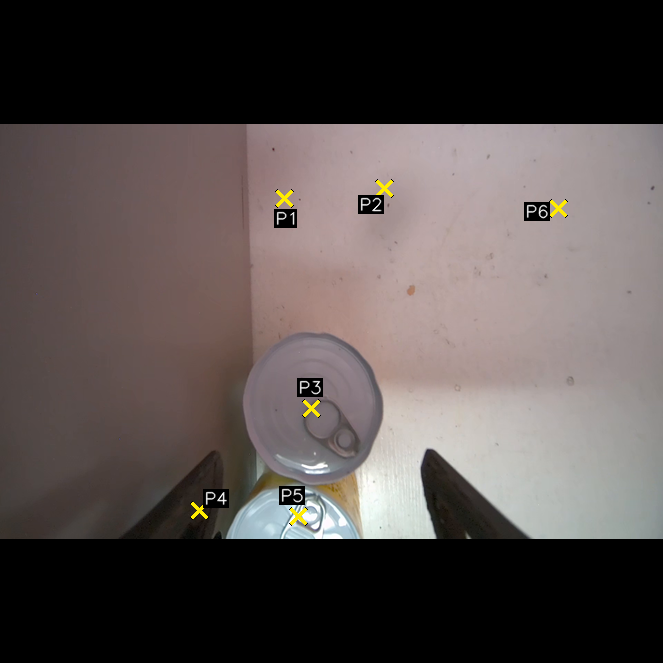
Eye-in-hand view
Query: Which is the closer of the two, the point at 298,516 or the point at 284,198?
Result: point at 298,516
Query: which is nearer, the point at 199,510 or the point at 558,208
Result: point at 199,510
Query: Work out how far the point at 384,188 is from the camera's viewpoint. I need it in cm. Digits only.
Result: 19
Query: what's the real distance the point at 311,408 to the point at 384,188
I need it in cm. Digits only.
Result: 17
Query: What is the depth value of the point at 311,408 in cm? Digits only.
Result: 12
